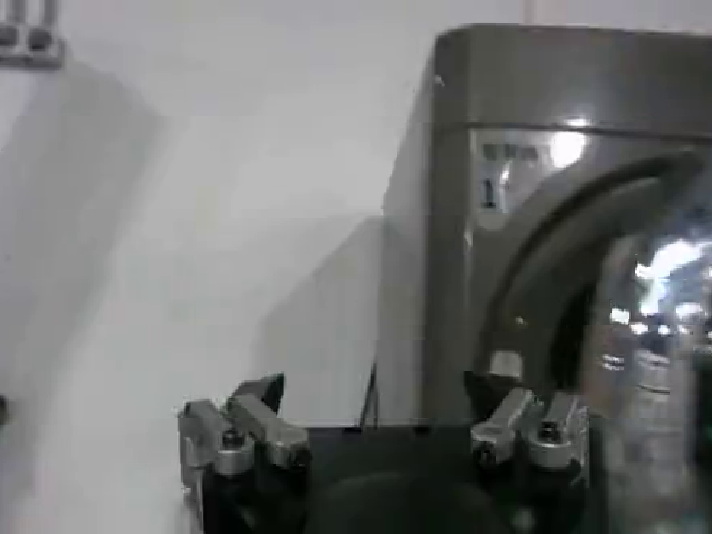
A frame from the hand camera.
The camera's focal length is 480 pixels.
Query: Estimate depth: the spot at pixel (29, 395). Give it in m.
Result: Its depth is about 1.246 m.
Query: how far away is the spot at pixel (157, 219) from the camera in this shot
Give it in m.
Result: It's 1.357 m away.
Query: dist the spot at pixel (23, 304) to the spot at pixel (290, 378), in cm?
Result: Around 75.2 cm, point to point.
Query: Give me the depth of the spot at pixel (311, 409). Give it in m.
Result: Maybe 1.274 m.
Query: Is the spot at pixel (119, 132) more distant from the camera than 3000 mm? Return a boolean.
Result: False
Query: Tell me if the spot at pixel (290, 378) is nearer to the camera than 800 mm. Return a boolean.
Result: False
